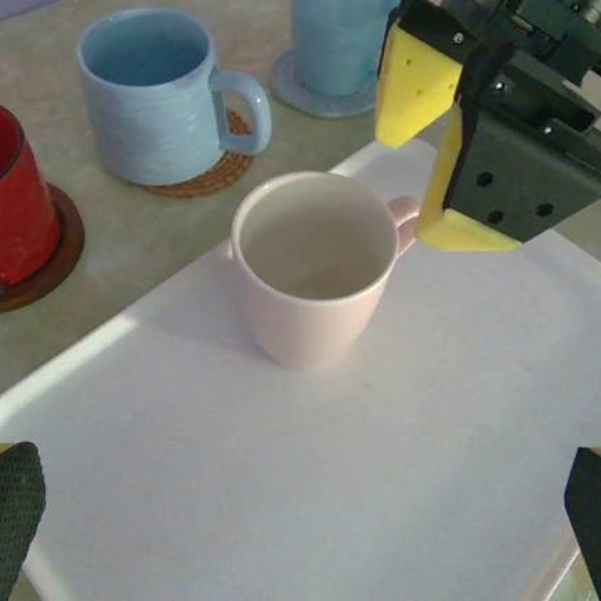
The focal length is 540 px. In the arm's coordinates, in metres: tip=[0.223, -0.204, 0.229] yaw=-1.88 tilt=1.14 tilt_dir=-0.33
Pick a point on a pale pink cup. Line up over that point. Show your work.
Pale pink cup: pixel (314, 264)
Where the gripper would land: (277, 580)
Error right in the picture ≈ 0.015 m
Error up in the picture ≈ 0.167 m
Picture right, in the arm's axes = (cos(yaw), sin(yaw)) = (cos(-1.88), sin(-1.88)) = (-0.304, -0.953)
Picture up, in the arm's axes = (-sin(yaw), cos(yaw)) = (0.953, -0.304)
Move = error right · picture right + error up · picture up = 0.015 · (-0.304, -0.953) + 0.167 · (0.953, -0.304) = (0.155, -0.065) m
Goal = tip + move = (0.223, -0.204) + (0.155, -0.065) = (0.378, -0.269) m
Distance to move = √(0.155² + (-0.065)²) = 0.168 m
Lined up to begin with (within 0.02 m)? 0.168 ≥ 0.02, so no
